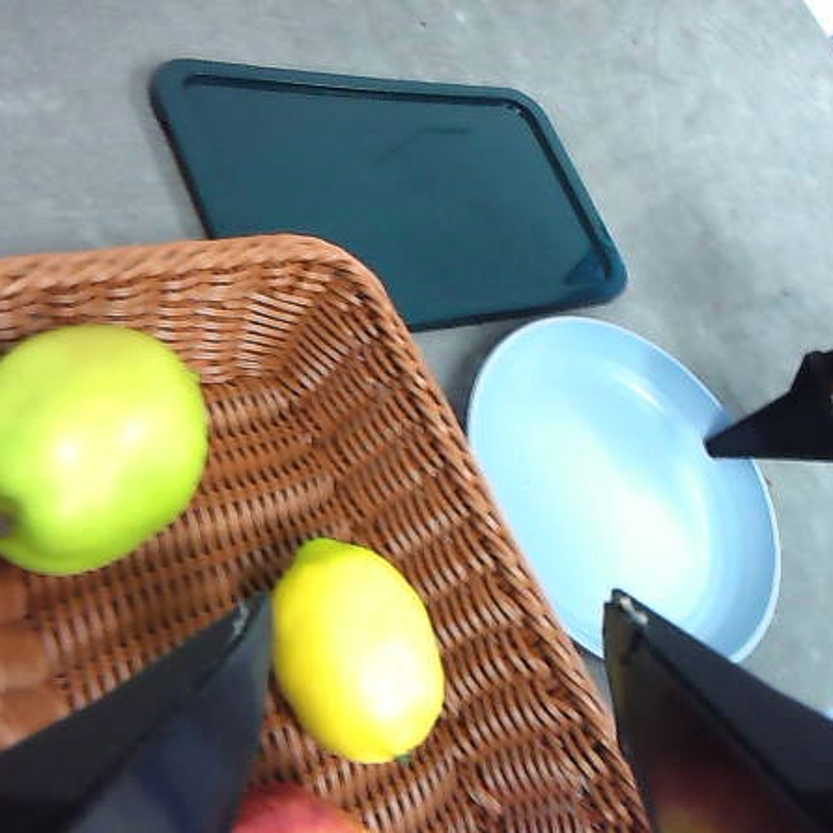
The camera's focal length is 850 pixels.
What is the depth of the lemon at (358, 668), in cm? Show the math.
True span ~ 7.3 cm
Edge pixels: (358, 546), (358, 761)
Apparent span = 761 - 546 = 215 px
Depth = focal length * true span / apparent span = 850 * 7.3 / 215 = 28.9 cm
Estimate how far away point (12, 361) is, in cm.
25.6
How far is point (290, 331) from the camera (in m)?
0.37
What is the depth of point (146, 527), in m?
0.27
